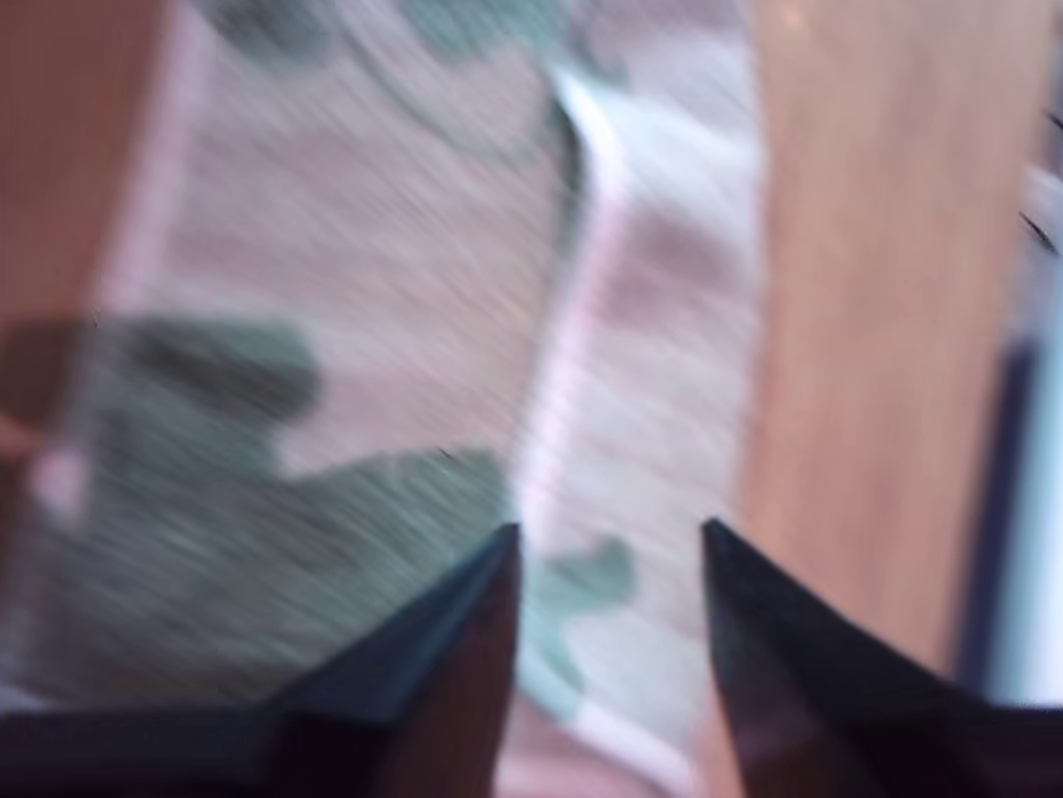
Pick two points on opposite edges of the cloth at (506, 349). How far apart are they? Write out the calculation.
True size ≈ 20.8 cm
Edge pixels: (99, 292), (748, 384)
Size in pixels = √((748 - 99)² + (384 - 292)²) = 655 px
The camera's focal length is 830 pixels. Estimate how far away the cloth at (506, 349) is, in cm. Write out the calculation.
Distance from the camera = focal length · true size / size in pixels = 830 · 20.8 / 655 = 26.4 cm
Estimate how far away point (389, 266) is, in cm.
26.9
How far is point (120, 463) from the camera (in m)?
0.24
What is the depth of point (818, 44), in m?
0.33
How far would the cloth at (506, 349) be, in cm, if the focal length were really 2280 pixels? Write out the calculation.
Distance from the camera = focal length · true size / size in pixels = 2280 · 20.8 / 655 = 72.4 cm
